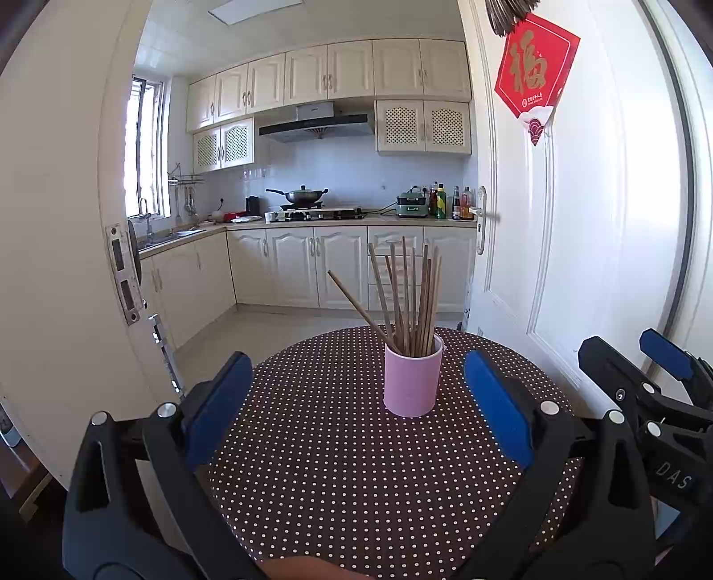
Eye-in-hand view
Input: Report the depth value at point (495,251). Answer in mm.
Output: around 860 mm
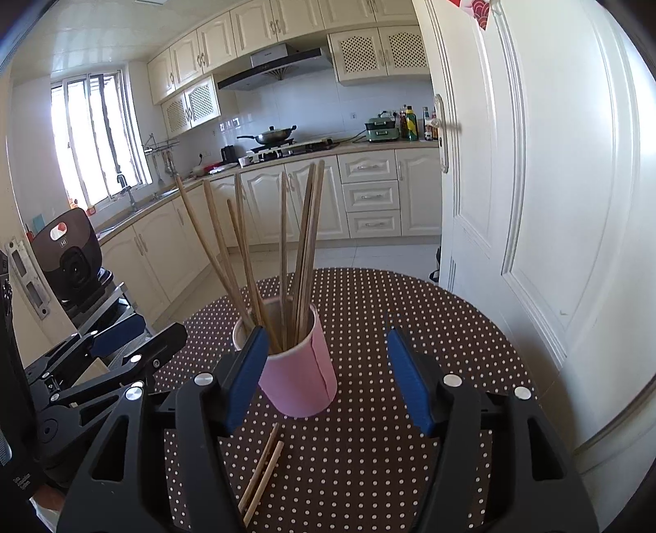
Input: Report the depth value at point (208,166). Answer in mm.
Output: around 2157 mm
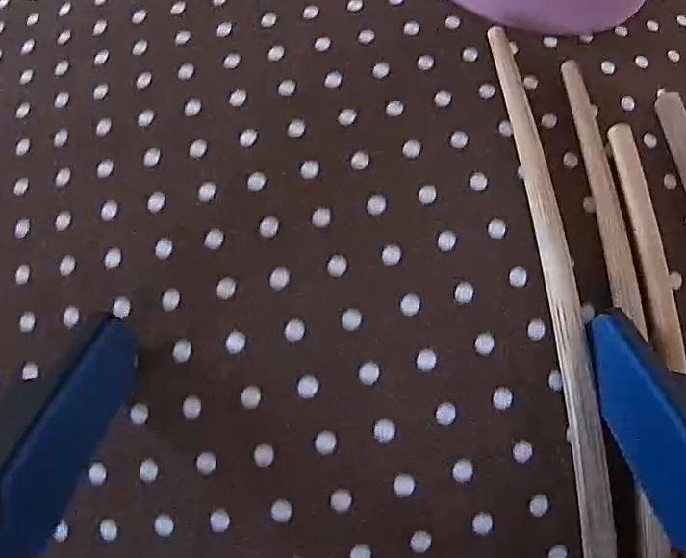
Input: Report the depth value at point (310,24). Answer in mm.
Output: around 138 mm
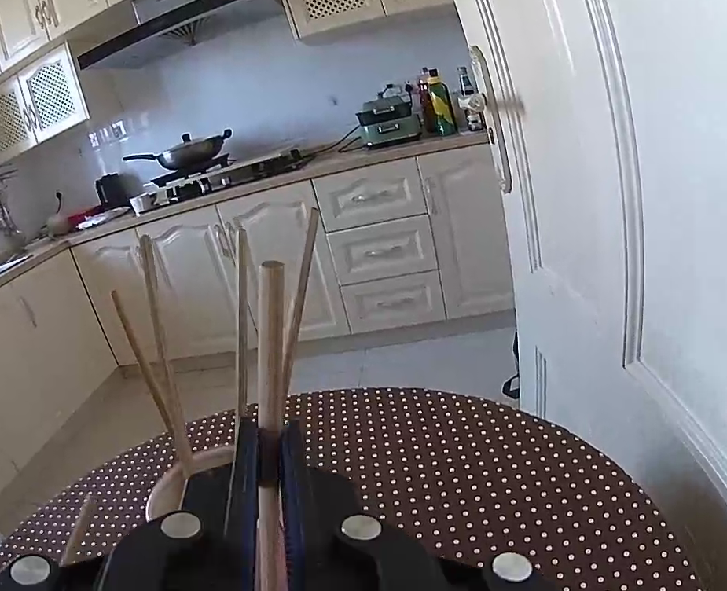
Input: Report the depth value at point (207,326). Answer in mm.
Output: around 1979 mm
